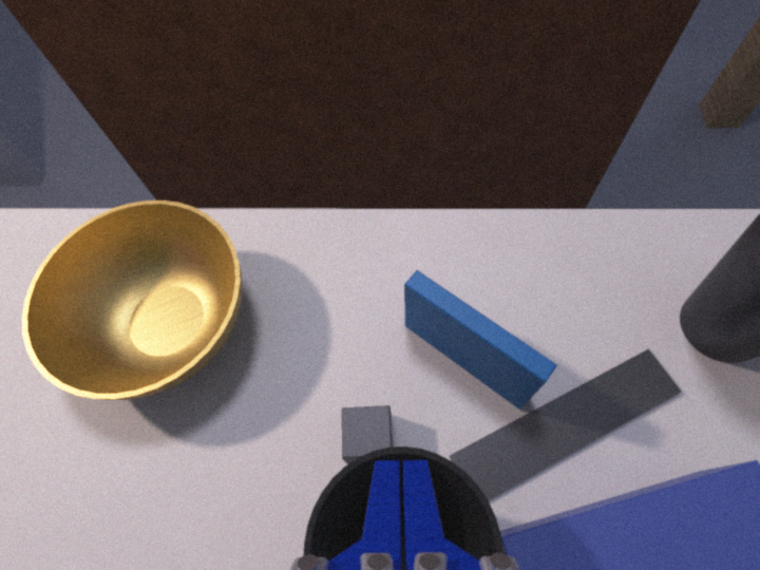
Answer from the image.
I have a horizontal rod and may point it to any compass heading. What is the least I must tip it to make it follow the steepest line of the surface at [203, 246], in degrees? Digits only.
58
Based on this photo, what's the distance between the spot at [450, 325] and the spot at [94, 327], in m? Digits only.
0.256
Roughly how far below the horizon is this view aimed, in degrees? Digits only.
64
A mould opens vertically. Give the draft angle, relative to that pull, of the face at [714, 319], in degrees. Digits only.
6
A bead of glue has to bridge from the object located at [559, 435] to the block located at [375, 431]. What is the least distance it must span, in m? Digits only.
0.036
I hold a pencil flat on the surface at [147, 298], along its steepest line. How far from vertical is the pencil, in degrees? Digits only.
87
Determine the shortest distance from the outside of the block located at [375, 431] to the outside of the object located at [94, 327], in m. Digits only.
0.086
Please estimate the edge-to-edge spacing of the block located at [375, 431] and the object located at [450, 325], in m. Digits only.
0.056
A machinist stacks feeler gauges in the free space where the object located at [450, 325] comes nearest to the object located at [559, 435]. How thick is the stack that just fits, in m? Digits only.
0.004
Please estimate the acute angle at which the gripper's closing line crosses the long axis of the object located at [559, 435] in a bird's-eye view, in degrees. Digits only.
26
